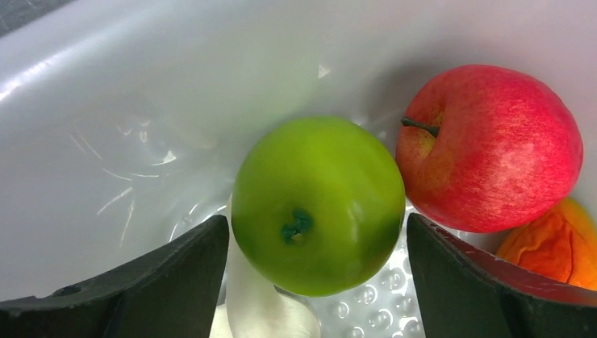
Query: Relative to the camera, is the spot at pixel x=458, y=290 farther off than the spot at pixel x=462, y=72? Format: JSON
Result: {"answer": false}
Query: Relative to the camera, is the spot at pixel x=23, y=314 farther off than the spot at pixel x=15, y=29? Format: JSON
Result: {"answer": false}
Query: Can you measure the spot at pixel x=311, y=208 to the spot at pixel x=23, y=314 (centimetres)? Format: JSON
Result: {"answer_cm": 8.7}
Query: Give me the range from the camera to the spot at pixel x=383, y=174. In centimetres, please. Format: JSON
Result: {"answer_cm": 13.3}
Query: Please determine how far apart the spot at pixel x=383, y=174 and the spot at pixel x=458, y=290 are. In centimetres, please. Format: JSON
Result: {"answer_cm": 5.4}
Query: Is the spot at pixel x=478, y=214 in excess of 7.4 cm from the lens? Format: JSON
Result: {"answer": true}
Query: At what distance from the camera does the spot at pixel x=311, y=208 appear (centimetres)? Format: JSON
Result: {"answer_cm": 12.4}
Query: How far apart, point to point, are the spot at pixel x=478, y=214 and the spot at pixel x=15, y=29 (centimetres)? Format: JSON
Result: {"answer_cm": 24.8}
